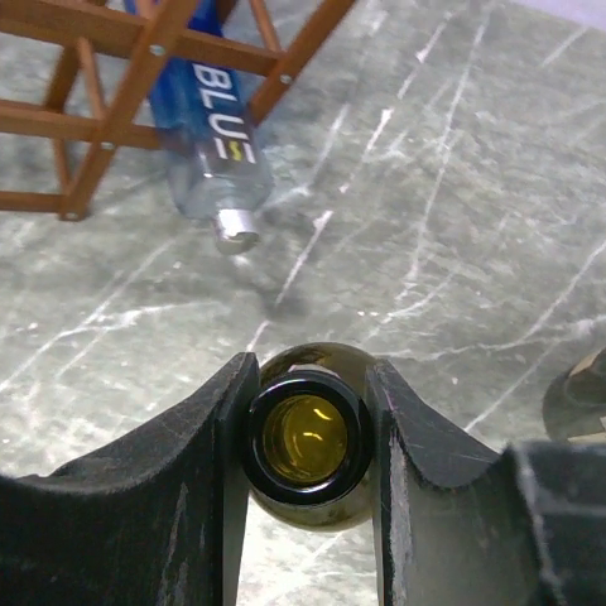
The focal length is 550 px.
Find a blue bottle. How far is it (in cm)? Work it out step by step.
Position in the image: (221, 182)
Edges: (168, 165), (256, 143)
Apparent span = sqrt((256 - 168)^2 + (165 - 143)^2) = 91 px
True span: about 7.1 cm
Depth = focal length * true span / apparent span = 550 * 7.1 / 91 = 42.9 cm
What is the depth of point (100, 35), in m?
0.36
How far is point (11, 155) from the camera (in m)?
0.56
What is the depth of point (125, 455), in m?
0.08
